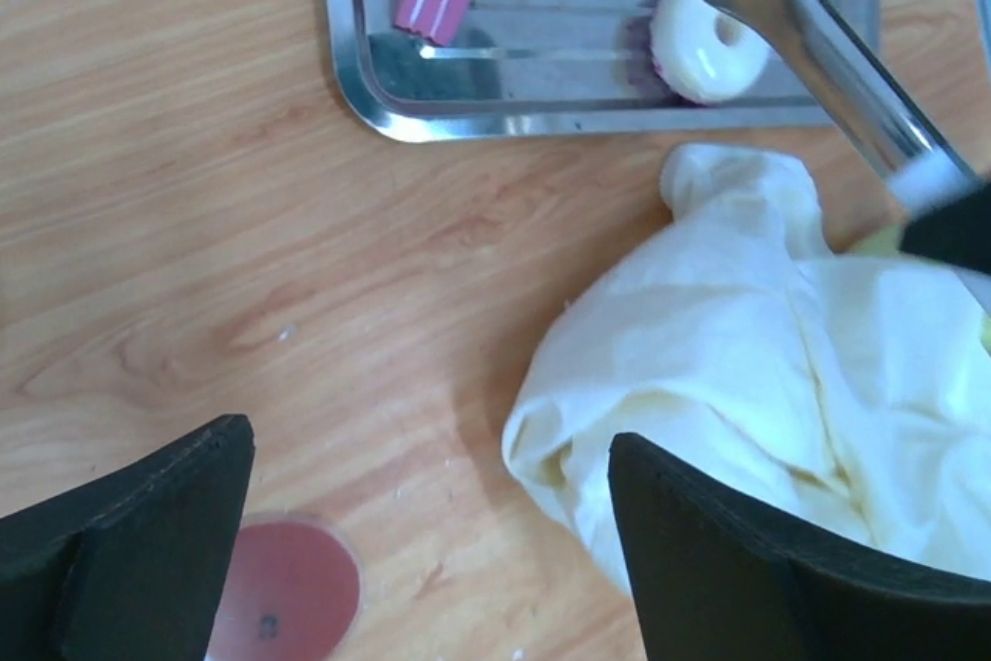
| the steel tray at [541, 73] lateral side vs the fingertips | Right |
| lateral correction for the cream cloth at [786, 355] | Right |
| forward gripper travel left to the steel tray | 25.2 centimetres |
